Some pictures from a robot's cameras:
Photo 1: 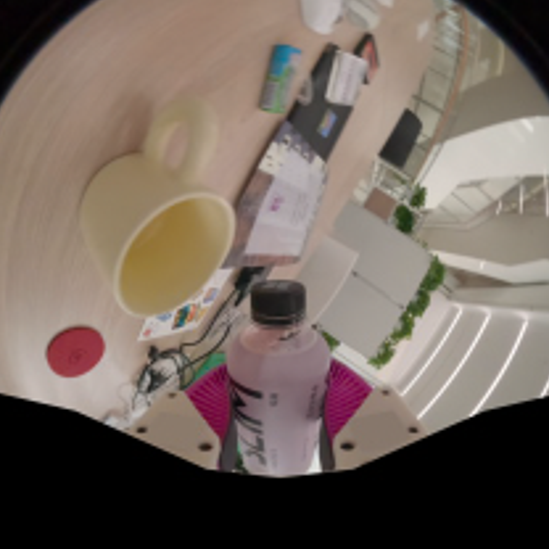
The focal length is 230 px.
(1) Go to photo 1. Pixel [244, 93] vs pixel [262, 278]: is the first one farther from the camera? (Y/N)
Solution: N
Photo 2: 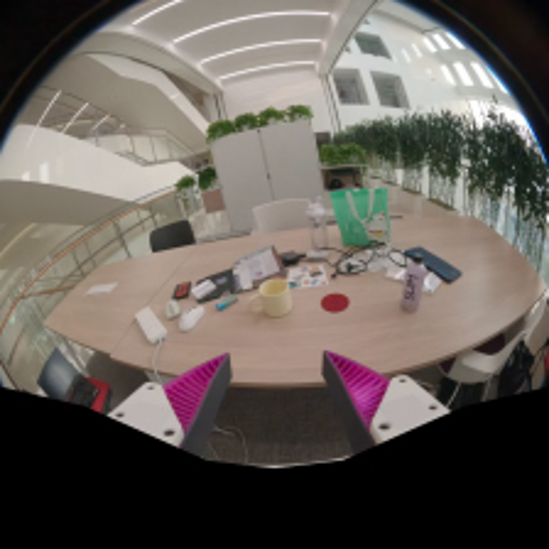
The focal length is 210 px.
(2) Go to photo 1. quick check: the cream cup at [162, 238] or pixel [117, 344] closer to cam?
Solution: The cream cup at [162, 238]
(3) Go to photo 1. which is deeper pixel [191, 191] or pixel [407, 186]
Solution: Pixel [407, 186]
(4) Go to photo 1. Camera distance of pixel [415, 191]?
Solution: 270.0 cm
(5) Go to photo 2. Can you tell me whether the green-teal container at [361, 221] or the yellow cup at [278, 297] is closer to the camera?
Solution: The yellow cup
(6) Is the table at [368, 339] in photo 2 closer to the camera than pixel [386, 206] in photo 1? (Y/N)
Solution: Y
